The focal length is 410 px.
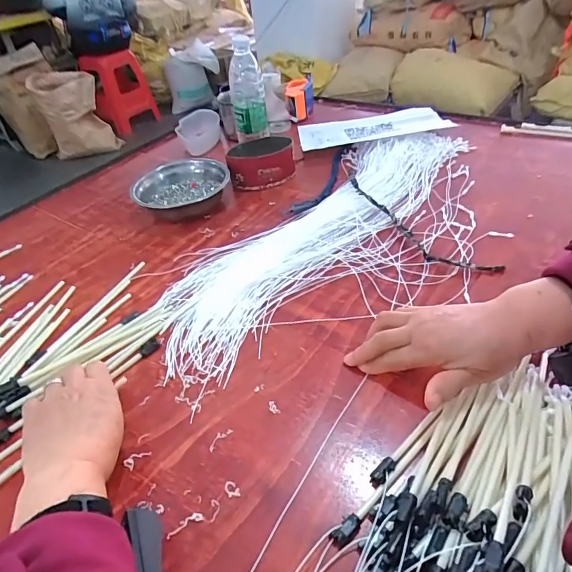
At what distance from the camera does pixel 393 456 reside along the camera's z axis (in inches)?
13.70

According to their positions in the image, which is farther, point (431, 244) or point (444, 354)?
point (431, 244)

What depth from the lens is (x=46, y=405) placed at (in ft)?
1.165

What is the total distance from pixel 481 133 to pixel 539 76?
1985 millimetres

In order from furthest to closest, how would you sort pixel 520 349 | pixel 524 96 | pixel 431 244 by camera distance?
pixel 524 96
pixel 431 244
pixel 520 349

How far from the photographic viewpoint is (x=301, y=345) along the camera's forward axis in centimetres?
45.7

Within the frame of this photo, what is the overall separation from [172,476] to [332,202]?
0.450m

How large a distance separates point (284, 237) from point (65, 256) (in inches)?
13.47

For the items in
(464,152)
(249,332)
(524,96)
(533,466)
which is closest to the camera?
(533,466)

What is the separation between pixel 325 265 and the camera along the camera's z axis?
55.5cm

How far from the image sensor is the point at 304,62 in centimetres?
254.6

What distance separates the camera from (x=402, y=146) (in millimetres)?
728

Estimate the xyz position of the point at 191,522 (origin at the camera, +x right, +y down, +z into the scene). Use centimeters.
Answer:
(-7.7, 19.1, 33.2)

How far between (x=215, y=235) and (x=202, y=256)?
0.171 ft

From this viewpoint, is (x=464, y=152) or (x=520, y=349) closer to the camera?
(x=520, y=349)

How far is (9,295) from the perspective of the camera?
22.41 inches

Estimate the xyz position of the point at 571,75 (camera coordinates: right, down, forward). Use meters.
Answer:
(1.390, -1.025, 1.991)

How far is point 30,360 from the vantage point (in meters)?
0.472

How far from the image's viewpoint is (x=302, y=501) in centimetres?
33.6

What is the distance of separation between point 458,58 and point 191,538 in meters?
2.683

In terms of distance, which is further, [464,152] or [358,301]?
[464,152]

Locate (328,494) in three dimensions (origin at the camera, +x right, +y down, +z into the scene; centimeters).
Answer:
(3.5, 17.2, 33.8)

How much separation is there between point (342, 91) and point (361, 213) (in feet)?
6.768
